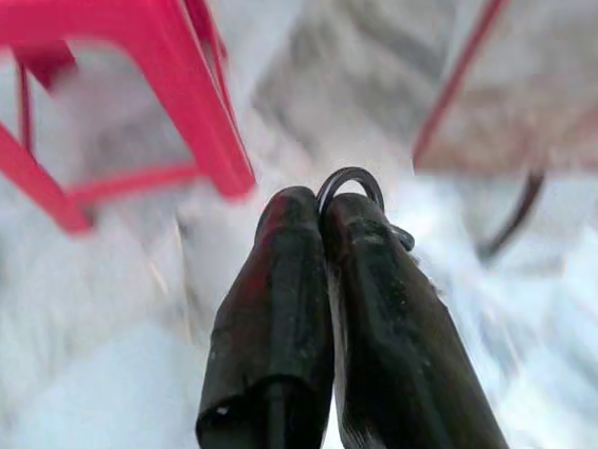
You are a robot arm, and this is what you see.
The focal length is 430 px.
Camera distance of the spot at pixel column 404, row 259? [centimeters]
6.8 cm

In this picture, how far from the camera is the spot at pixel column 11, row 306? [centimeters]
68.4 cm

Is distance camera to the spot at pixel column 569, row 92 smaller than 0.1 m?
No

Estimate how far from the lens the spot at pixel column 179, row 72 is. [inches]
17.0 in

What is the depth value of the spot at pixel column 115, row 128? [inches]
31.5 in

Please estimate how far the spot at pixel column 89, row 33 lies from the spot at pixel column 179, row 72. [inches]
3.7 in

